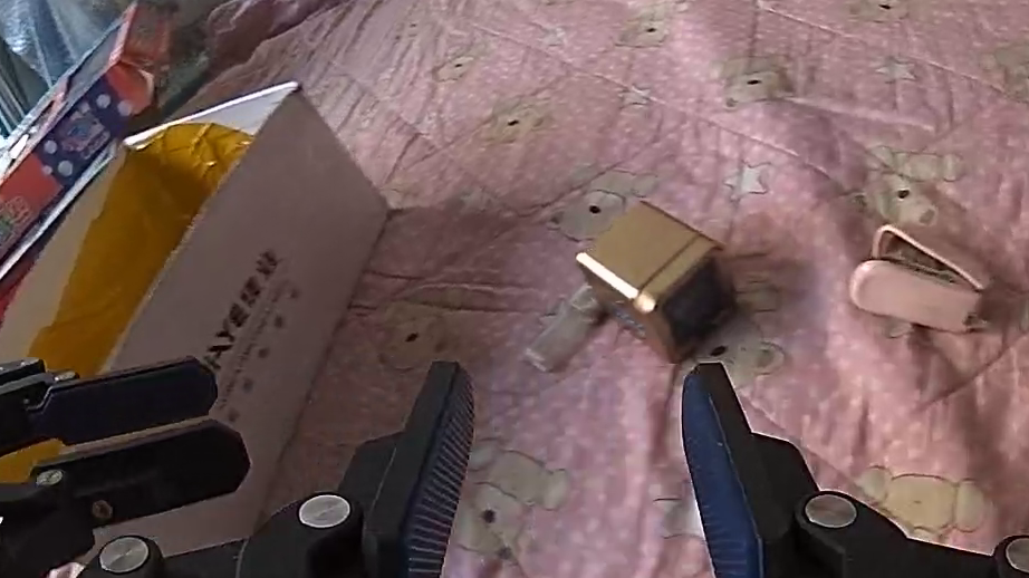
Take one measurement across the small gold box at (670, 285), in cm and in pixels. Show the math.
Physical size ≈ 6.7 cm
Opposite edges: (612, 225), (712, 329)
Apparent size = √((712 - 612)² + (329 - 225)²) = 144 px
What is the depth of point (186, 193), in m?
0.509
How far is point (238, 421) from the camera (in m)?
0.320
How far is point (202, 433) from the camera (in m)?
0.135
